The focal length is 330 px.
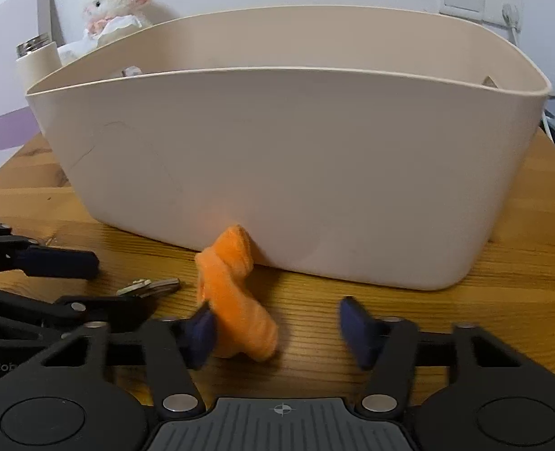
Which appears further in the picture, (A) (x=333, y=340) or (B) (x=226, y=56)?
(B) (x=226, y=56)

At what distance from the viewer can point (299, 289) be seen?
0.183m

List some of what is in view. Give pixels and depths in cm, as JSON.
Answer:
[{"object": "beige plastic tub", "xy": [284, 163], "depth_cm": 12.5}, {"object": "orange plush sock", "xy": [235, 298], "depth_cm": 13.3}, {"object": "wooden bench", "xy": [509, 270], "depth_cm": 17.3}]

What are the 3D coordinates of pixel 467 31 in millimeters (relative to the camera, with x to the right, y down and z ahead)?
(146, -150, 199)

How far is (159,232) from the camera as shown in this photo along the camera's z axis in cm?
19.7

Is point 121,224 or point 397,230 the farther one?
point 121,224

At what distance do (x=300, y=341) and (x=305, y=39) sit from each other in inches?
9.83

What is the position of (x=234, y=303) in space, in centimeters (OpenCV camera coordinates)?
(-1.7, 3.1, 13.2)

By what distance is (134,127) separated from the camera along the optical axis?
5.35 inches

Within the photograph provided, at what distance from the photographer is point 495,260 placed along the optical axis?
7.08 inches

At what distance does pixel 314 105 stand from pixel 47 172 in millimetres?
362

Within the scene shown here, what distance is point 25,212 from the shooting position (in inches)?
10.78

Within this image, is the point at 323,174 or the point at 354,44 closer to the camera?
the point at 323,174

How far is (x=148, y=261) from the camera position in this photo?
0.209 metres

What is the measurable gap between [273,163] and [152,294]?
111 millimetres

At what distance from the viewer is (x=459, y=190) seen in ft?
0.364

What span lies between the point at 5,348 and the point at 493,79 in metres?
0.283

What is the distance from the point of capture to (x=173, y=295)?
18.6cm
